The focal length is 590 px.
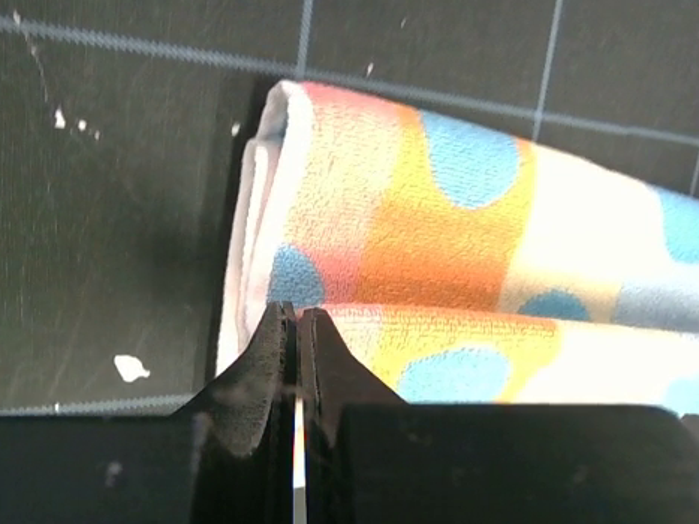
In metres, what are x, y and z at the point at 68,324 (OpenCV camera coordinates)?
(-0.083, 0.018, 0.168)

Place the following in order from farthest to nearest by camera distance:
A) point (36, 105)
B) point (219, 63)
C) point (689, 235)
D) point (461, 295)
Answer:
point (689, 235) → point (461, 295) → point (219, 63) → point (36, 105)

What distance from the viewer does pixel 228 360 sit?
18.9cm

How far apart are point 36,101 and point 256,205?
0.07 m

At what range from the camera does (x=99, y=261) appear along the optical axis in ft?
0.55

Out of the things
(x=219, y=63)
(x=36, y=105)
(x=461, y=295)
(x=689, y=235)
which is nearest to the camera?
(x=36, y=105)

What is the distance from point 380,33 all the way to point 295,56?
0.03m

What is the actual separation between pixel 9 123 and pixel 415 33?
0.430 ft

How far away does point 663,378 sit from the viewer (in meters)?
0.23

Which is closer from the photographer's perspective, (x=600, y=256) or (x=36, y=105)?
(x=36, y=105)

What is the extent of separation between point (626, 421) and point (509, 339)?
151 mm

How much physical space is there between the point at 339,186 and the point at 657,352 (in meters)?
0.13

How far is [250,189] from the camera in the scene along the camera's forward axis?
0.18 meters

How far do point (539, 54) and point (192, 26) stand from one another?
13.5cm

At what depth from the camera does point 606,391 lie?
213mm

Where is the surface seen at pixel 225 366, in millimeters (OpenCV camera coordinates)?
(-41, 34, 190)

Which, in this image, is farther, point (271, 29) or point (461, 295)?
point (461, 295)

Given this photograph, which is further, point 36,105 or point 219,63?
point 219,63

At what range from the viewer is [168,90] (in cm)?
16.6

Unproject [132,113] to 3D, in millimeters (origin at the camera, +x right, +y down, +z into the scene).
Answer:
(-62, -43, 163)

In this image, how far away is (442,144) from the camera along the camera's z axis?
18.8 cm

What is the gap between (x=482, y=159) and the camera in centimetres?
19.8

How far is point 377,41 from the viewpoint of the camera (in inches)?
7.68
